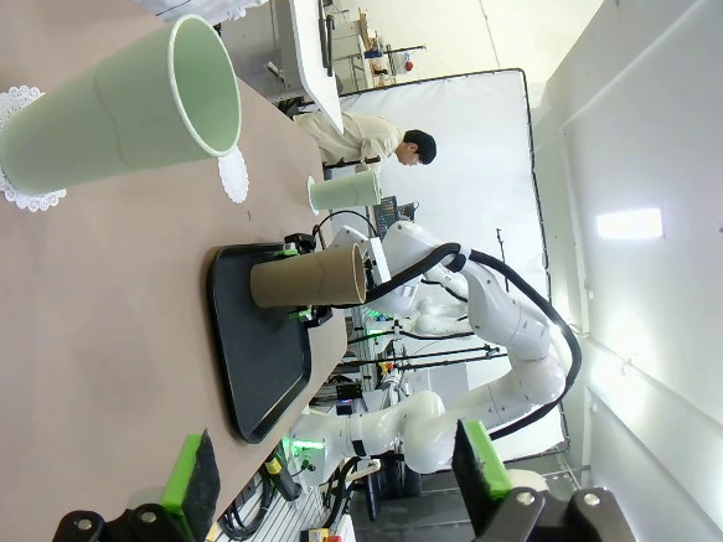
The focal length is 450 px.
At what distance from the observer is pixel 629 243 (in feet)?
9.616

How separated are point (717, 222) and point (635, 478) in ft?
6.719

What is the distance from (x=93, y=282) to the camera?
32.0 cm

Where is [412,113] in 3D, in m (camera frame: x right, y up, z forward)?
(0.420, 1.279, 3.494)

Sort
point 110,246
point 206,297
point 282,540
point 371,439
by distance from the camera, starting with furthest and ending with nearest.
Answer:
point 371,439, point 282,540, point 206,297, point 110,246

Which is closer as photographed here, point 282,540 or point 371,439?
point 282,540

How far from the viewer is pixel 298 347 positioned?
81.7 centimetres

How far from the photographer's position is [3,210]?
9.03 inches

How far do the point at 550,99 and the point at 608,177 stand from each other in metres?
1.183

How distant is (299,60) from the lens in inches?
48.51

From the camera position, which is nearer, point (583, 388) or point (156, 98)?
point (156, 98)

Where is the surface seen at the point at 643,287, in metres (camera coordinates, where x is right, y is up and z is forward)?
(2.008, -0.101, 2.776)

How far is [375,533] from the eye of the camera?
3.368 metres

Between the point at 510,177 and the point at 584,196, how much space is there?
2.366 ft

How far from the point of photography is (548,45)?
3.667 meters

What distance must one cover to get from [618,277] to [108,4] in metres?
3.601

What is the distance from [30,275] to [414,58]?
4.246 metres

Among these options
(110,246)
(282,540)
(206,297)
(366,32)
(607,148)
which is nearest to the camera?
(110,246)

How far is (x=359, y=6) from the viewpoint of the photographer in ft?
12.422

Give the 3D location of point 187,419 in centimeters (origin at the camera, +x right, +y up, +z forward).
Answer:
(-18.0, -15.5, 42.7)

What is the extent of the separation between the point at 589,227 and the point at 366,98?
2192 mm

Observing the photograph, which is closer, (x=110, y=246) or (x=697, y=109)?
(x=110, y=246)

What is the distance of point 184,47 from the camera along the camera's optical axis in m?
0.239
